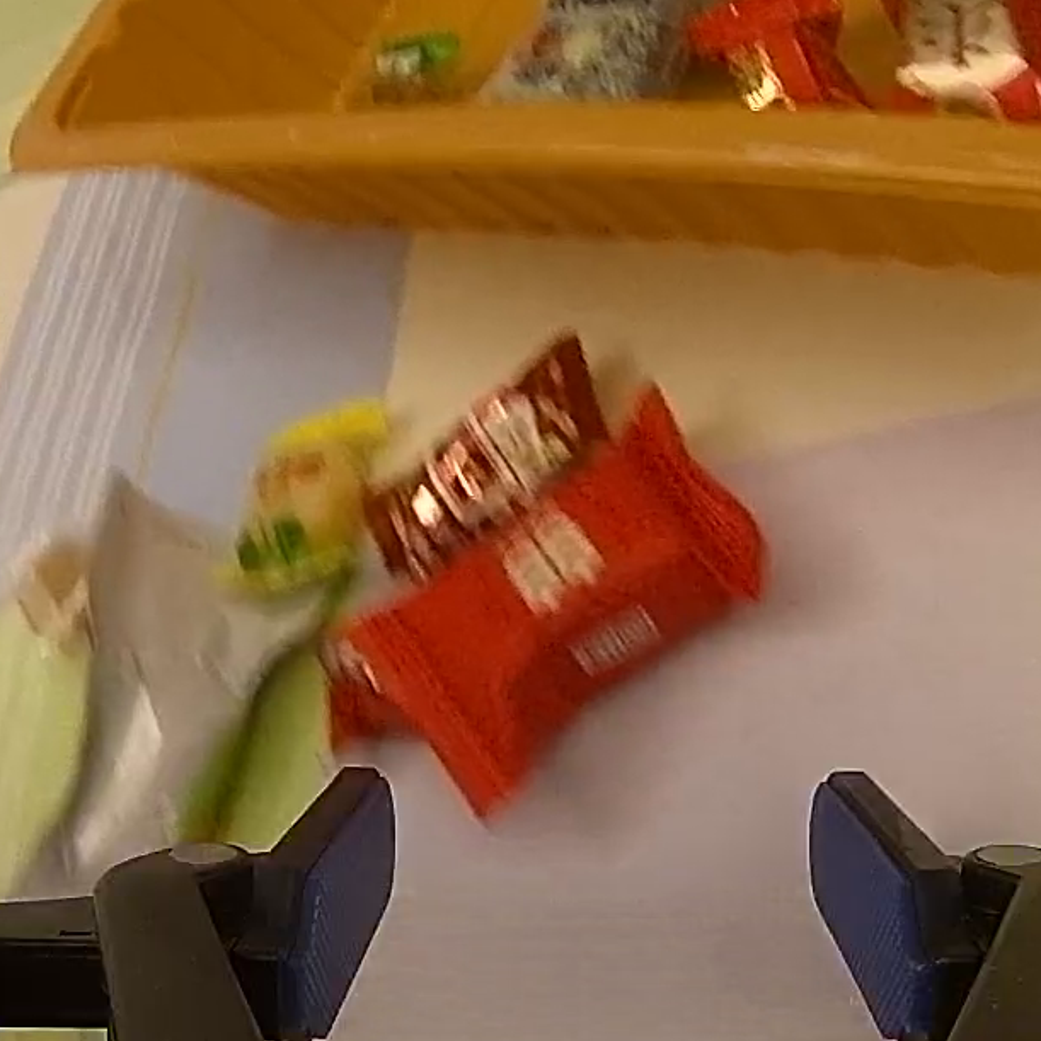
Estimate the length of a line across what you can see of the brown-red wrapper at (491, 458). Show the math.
True span ≈ 5.0 cm
Edge pixels: (377, 547), (591, 382)
Apparent span = √((591 − 377)² + (547 − 382)²) = 270 px
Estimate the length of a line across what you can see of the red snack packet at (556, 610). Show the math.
True span ≈ 6.4 cm
Edge pixels: (406, 728), (718, 484)
Apparent span = √((718 − 406)² + (728 − 484)²) = 396 px
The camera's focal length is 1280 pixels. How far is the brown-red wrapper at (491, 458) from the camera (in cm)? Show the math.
Depth = focal length × true span / apparent span = 1280 × 5.0 / 270 = 23.7 cm
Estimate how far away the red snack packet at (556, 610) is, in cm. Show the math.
Depth = focal length × true span / apparent span = 1280 × 6.4 / 396 = 20.7 cm
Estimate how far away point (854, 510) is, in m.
0.212
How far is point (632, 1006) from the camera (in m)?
0.187
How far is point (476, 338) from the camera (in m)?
0.268
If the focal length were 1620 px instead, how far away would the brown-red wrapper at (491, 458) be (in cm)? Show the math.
Depth = focal length × true span / apparent span = 1620 × 5.0 / 270 = 30.0 cm
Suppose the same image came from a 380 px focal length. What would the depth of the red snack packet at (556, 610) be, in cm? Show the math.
Depth = focal length × true span / apparent span = 380 × 6.4 / 396 = 6.1 cm
